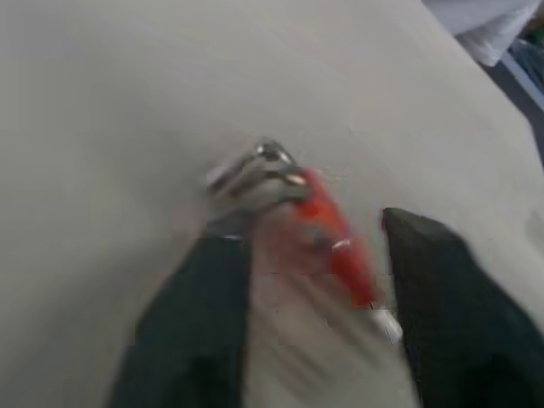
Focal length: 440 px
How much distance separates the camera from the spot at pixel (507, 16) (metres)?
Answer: That's 0.796 metres.
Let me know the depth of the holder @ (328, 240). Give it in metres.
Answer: It's about 0.110 metres away.
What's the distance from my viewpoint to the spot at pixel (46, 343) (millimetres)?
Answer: Close to 75 millimetres.
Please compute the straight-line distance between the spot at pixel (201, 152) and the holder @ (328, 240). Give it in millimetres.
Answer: My estimate is 43 millimetres.
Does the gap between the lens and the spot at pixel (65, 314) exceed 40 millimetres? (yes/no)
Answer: Yes
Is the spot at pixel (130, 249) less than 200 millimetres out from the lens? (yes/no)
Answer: Yes
